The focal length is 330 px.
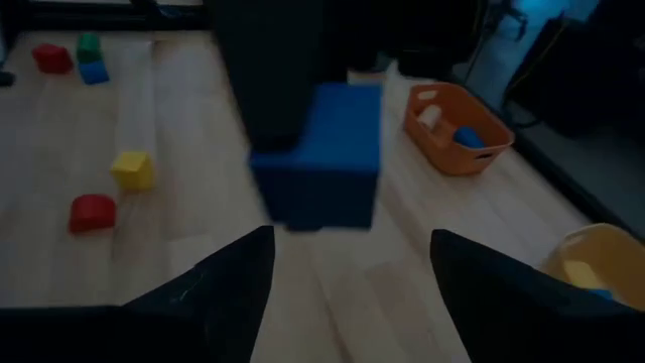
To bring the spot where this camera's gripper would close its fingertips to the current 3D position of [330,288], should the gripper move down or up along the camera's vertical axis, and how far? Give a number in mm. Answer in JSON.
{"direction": "down", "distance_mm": 85}

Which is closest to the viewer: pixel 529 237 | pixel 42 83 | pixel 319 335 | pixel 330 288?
pixel 319 335

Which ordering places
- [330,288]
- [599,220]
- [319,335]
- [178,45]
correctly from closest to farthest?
1. [319,335]
2. [330,288]
3. [599,220]
4. [178,45]

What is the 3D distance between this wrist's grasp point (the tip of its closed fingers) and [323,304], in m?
0.224

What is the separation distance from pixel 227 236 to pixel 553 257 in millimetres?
340

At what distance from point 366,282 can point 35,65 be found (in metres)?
0.583

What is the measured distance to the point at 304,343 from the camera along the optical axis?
0.284 meters

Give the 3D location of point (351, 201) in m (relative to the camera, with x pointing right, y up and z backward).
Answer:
(0.006, -0.004, -0.080)

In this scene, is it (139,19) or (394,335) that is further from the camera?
(139,19)

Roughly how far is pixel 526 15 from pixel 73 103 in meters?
4.135

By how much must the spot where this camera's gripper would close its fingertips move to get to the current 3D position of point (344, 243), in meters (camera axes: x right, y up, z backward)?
(0.010, -0.048, -0.253)

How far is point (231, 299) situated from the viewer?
0.071 m

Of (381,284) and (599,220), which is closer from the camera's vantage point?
(381,284)

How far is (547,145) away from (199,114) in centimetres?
229.9

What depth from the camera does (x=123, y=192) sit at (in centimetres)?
36.3

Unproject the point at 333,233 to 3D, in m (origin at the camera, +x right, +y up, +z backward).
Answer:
(0.009, -0.056, -0.369)

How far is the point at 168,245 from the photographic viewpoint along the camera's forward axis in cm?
32.8

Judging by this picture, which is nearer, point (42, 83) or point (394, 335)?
point (394, 335)

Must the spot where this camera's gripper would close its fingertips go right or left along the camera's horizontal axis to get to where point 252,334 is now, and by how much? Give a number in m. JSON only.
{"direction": "left", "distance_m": 0.030}

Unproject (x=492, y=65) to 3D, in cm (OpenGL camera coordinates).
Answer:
(147.0, 103.8, -287.5)

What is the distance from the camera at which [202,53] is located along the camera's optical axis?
1.953 ft

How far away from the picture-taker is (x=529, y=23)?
132.35 inches

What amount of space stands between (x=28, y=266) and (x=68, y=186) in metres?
0.098

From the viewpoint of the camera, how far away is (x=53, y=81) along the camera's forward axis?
1.568 ft

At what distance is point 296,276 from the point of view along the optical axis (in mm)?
326

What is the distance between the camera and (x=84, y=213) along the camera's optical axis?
0.317 m

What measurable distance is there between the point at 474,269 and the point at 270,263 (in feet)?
0.189
